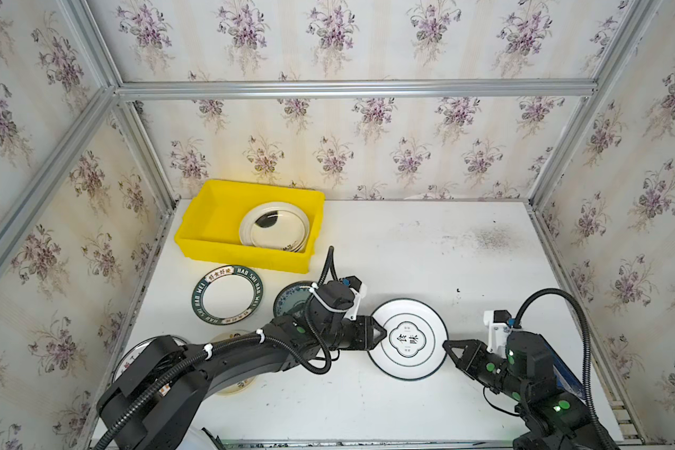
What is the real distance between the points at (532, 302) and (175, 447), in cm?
61.5
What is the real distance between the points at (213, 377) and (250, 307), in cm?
51.8
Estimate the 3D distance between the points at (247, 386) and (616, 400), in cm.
82.5
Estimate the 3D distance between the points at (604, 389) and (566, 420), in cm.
41.2
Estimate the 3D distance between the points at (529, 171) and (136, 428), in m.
1.214
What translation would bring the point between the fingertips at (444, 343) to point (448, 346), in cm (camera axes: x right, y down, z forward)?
0.4, 0.2, -1.3
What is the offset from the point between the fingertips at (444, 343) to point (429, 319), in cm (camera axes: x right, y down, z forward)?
-2.4, -4.3, 3.5
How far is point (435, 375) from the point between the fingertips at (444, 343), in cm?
7.1
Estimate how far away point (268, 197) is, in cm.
121.3
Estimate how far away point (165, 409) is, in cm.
43.0
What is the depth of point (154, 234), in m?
1.199
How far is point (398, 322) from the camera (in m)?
0.858
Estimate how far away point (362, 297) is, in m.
0.800
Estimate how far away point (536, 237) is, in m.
1.180
